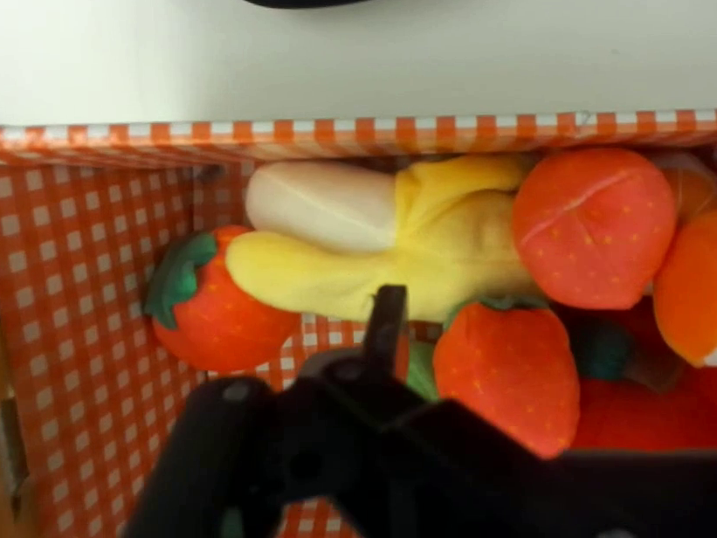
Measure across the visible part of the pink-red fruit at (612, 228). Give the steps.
Physical size: about 5.0 cm
Edge pixels: (512, 228), (675, 228)
Apparent size = 675 - 512 = 163 px
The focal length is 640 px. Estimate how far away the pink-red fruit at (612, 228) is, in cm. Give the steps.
Distance = focal length * physical size / apparent size = 640 * 5.0 / 163 = 19.6 cm
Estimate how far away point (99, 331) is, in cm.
21.2
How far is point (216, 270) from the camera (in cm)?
21.9
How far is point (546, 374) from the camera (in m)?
0.203
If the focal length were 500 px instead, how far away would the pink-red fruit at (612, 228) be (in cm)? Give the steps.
Distance = focal length * physical size / apparent size = 500 * 5.0 / 163 = 15.3 cm
